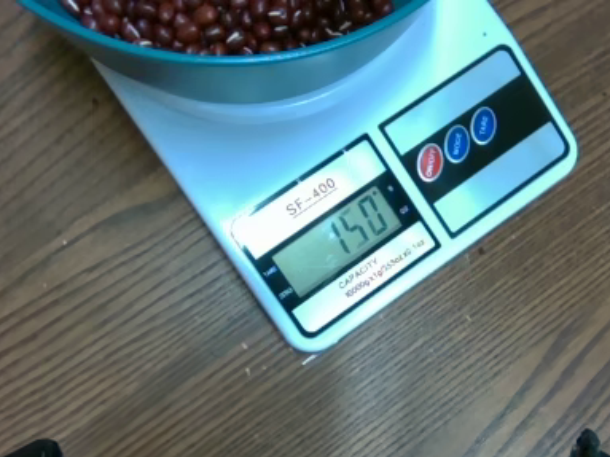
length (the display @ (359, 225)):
5.1 cm
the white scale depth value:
20.9 cm
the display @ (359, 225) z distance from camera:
21.0 cm
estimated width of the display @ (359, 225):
2.0 cm
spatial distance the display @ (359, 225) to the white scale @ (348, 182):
1.8 cm
